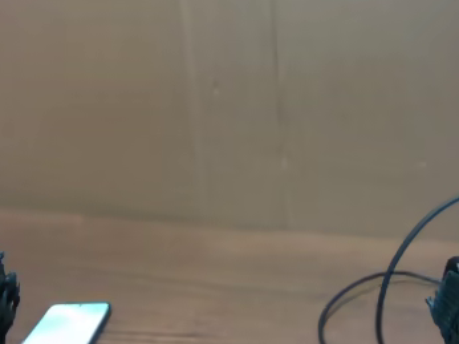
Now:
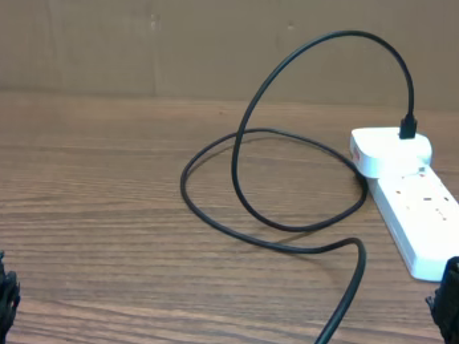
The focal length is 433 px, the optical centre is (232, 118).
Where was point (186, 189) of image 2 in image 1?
[324, 337]
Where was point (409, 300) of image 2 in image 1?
out of view
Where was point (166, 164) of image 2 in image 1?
[302, 306]
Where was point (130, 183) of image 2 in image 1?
[269, 326]
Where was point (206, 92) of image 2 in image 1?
[336, 226]
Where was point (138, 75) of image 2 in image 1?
[270, 208]
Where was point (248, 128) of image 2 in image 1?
[384, 269]
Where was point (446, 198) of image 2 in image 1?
out of view
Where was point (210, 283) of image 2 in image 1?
out of view
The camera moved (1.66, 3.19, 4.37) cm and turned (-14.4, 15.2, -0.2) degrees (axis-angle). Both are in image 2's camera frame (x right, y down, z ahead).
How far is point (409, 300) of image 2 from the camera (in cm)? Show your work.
In image 1: out of view, so can't triangulate
Estimated depth ≈ 30.8 cm
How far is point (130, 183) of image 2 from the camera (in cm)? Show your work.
In image 1: (269, 326)
Lens distortion: small
With the camera's turn undone = (269, 326) rotated by (14.4, -15.2, 0.2) degrees = (154, 205)
Disparity in x = 154 − 130 = 24 px
Pixels from centre = 154 − 232 = -78 px
Depth = (focal length × move right − pixels from centre × move ahead) / disparity = (433 × 1.66 − (-78) × 4.37) / 24 = (718.78 − (-340.86)) / 24 = 1059.64 / 24 = 44.2 cm
